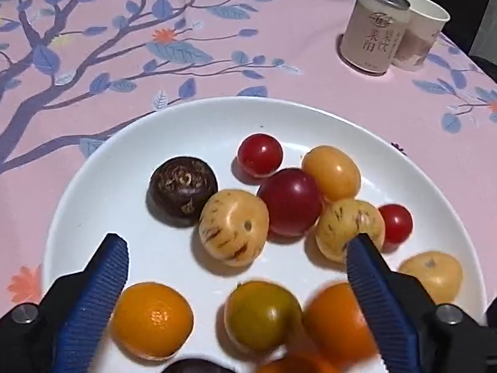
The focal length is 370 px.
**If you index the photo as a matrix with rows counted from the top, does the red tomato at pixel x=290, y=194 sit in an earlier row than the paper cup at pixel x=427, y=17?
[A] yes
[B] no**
B

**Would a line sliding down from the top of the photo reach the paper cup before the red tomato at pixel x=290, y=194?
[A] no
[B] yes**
B

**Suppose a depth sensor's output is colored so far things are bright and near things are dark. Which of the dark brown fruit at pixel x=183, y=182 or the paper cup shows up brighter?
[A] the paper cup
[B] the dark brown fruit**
A

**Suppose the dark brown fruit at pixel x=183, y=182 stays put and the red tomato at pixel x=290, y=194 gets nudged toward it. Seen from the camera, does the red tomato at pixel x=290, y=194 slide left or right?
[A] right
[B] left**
B

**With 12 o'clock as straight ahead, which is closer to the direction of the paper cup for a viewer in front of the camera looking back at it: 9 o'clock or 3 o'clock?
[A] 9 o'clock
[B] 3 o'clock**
A

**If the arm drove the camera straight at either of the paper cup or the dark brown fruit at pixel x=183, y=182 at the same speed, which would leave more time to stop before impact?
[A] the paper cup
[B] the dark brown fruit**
A

